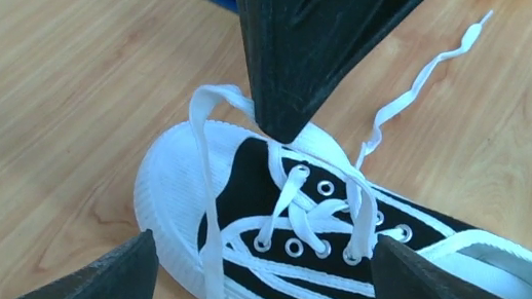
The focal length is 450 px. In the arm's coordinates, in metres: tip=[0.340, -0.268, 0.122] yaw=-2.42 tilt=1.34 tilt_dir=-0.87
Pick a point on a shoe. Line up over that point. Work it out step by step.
Shoe: pixel (271, 263)
Spot straight below the gripper: (247, 292)
Error right in the picture ~ 0.011 m
Error up in the picture ~ 0.012 m
Picture right, in the arm's axes = (cos(yaw), sin(yaw)) = (cos(-2.42), sin(-2.42)) = (-0.751, -0.661)
Picture up, in the arm's axes = (-sin(yaw), cos(yaw)) = (0.661, -0.751)
Move = error right * picture right + error up * picture up = 0.011 * (-0.751, -0.661) + 0.012 * (0.661, -0.751) = (0.000, -0.016) m
Goal = tip + move = (0.340, -0.268) + (0.000, -0.016) = (0.340, -0.284) m
Distance to move = sqrt(0.000**2 + (-0.016)**2) = 0.016 m
Lined up already (within 0.02 m)? 0.016 < 0.02, so yes
